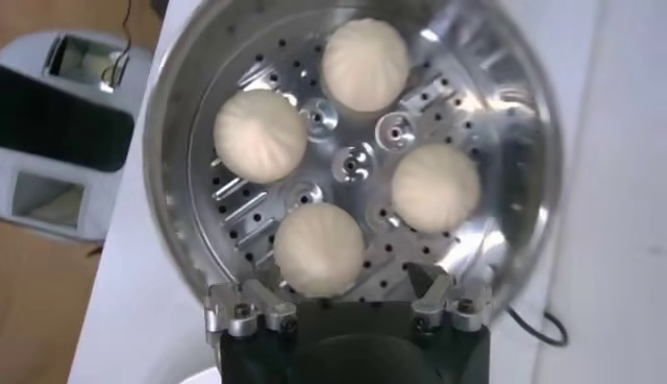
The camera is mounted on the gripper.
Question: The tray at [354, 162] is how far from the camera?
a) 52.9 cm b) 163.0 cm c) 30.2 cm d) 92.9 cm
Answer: c

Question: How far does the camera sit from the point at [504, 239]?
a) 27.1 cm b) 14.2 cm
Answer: a

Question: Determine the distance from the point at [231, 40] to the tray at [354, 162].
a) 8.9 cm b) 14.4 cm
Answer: b

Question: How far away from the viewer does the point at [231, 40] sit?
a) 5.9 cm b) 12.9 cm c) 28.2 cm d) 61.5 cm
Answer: c

